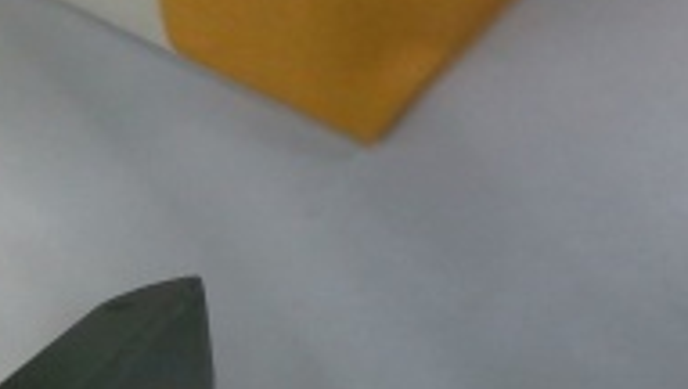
Prompt: Looking at this photo, what's the depth of pixel (167,153)?
(A) 152 millimeters (B) 321 millimeters (C) 679 millimeters
Response: A

Prompt: Tell me the distance from the viewpoint to pixel (646,106).
(A) 128 millimeters (B) 231 millimeters
Response: A

Prompt: Tell me the distance from the viewpoint to pixel (351,347).
(A) 144 millimeters (B) 236 millimeters (C) 387 millimeters (D) 633 millimeters
Response: A

Prompt: How much distance separates the camera from pixel (5,207)?
(A) 681 millimeters (B) 79 millimeters (C) 162 millimeters (D) 332 millimeters
Response: C

Prompt: how far away is pixel (437,239) from the camera in this shot
(A) 567 millimeters (B) 355 millimeters (C) 139 millimeters (D) 222 millimeters
Response: C

